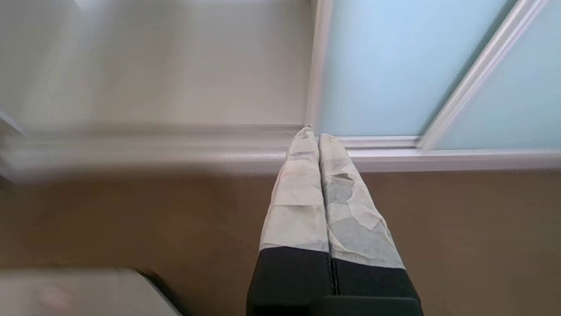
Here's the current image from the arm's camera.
From the look of it, the spot at column 402, row 143 is 0.78 metres from the camera.
The scene depth at the door at pixel column 379, row 62 is 0.55 metres.
Seen from the camera, the spot at column 206, row 165 lies at a depth of 0.81 metres.
